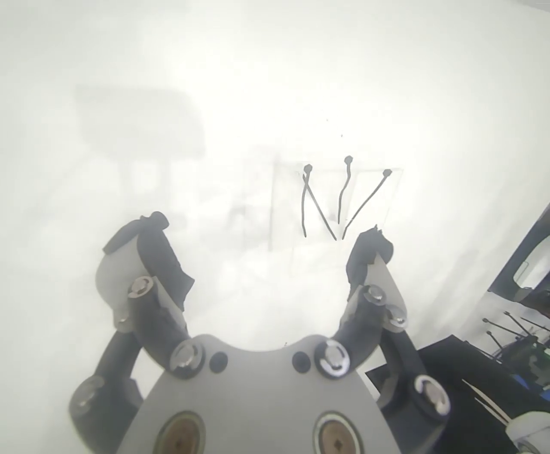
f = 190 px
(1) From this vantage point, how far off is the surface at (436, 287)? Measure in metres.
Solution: about 0.363 m
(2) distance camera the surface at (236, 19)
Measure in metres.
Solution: about 0.117 m
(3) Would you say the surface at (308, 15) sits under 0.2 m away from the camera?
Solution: yep
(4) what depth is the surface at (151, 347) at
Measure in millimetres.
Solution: about 65 mm
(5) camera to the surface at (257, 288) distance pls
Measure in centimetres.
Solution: about 22.0 cm
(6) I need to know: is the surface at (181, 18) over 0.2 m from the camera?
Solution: nope
